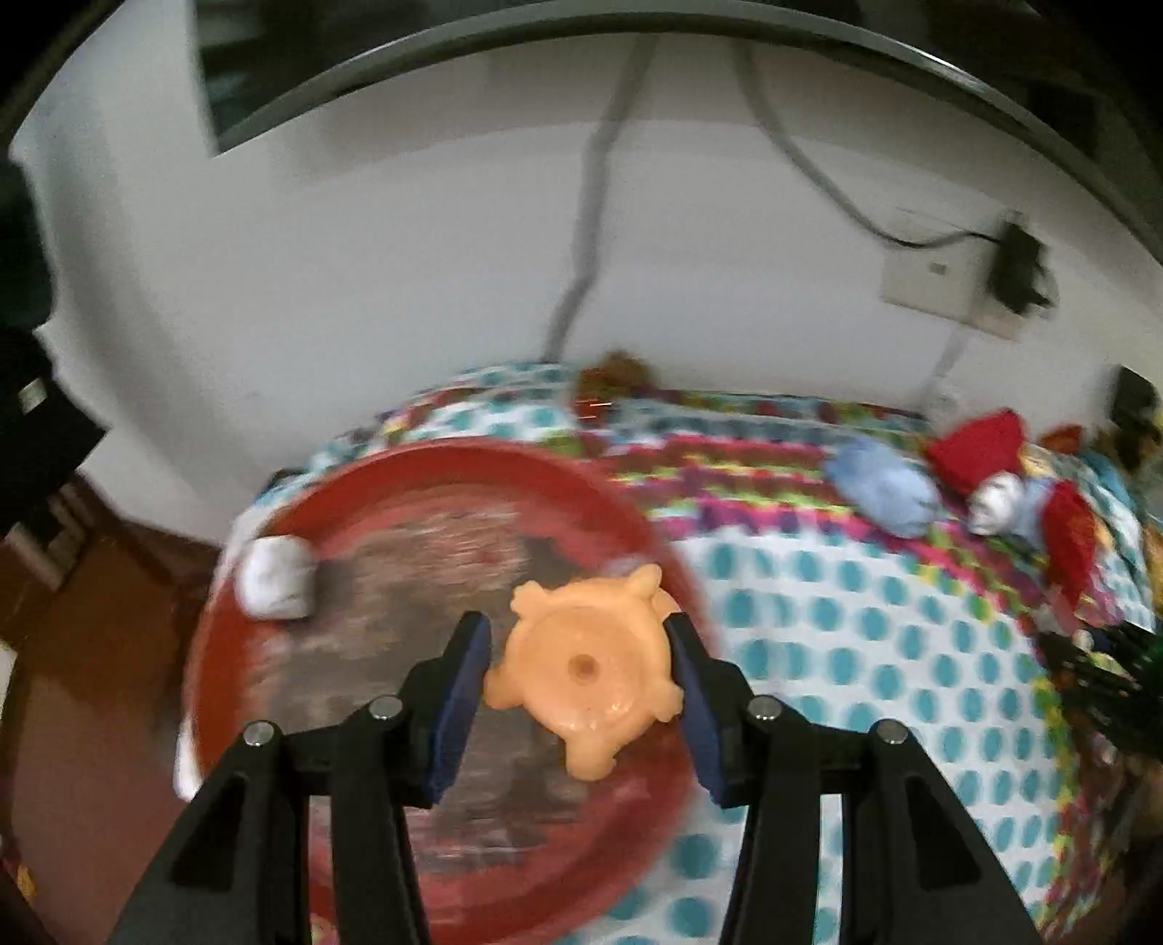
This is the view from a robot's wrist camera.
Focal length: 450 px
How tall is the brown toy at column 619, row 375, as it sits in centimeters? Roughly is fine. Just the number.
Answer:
3
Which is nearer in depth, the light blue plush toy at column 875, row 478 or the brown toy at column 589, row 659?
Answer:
brown toy
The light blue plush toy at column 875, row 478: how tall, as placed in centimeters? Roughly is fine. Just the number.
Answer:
4
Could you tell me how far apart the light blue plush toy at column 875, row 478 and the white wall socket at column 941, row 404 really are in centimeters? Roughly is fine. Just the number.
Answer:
15
